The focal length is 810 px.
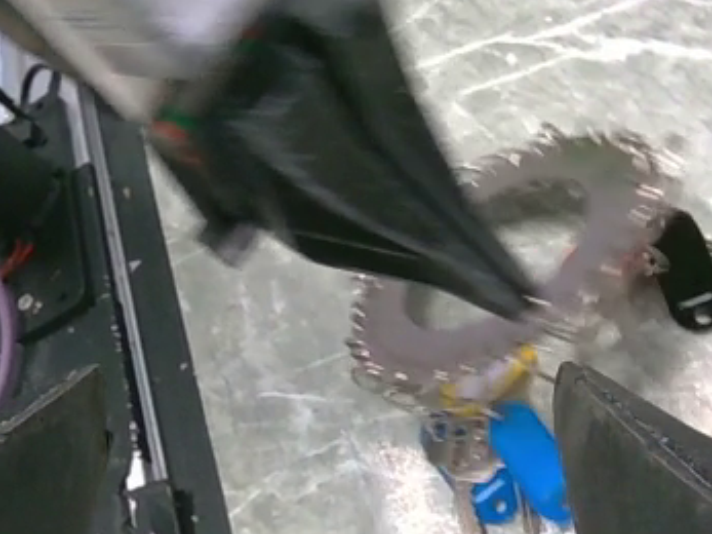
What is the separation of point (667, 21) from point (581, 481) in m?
0.320

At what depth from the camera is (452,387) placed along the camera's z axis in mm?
300

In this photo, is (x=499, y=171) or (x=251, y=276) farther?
(x=251, y=276)

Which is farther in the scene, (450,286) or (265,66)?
(450,286)

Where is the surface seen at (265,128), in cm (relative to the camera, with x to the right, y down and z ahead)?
(-2.1, -3.2, 18.7)

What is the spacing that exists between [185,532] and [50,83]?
0.369 m

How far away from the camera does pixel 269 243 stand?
430 millimetres

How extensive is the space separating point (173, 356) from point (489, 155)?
193 millimetres

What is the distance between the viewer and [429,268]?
24.5 centimetres

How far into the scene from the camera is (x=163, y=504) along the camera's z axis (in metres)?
0.380

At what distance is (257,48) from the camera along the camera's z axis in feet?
0.607

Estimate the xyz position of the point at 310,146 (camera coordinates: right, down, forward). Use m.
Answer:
(-0.011, -0.029, 0.200)

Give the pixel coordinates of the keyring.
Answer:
(587, 214)

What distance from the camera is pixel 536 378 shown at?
12.81 inches

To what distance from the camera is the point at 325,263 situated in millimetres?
270

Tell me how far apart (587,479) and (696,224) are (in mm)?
209

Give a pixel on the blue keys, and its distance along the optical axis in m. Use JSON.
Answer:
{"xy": [516, 461], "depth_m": 0.298}

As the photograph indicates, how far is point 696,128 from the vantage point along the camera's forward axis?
1.164ft

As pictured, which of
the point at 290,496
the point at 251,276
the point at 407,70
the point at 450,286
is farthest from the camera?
the point at 251,276
